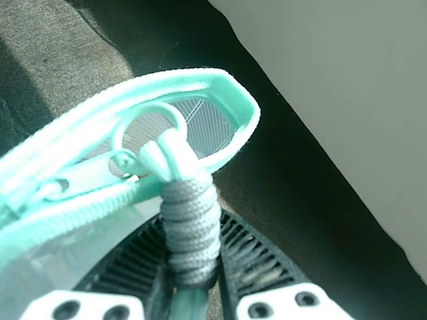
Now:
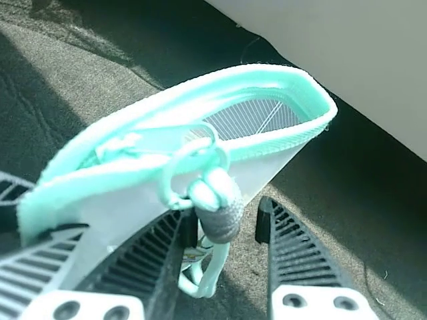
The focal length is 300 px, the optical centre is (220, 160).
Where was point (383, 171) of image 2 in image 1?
[299, 171]
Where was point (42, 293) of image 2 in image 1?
on the gripper
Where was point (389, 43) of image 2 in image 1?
[331, 58]
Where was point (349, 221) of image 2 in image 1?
[259, 209]
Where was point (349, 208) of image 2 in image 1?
[262, 197]
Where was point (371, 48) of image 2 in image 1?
[315, 58]
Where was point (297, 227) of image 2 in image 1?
on the gripper
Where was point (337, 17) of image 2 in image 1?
[293, 19]
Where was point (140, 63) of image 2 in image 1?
[90, 6]
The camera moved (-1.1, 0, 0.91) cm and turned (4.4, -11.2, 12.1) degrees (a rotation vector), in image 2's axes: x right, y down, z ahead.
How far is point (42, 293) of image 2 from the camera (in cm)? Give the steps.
Same point in image 1: it moves with the camera, so can't triangulate
Depth by eye ≈ 7.7 cm
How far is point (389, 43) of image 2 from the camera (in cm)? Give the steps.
Same point in image 1: (331, 58)
Lens distortion: small
With the camera's turn undone = (331, 58) rotated by (-4.4, 11.2, -12.1) degrees = (375, 47)
Parallax in x = 375 - 389 = -14 px
Pixels from centre = 375 - 220 = 155 px
Depth = (focal length * move right - pixels from centre * move ahead) / parallax = (300 * (-1.1) - 155 * 0.91) / (-14) = (-330 - 141.05) / (-14) = -471.05 / (-14) = 33.6 cm
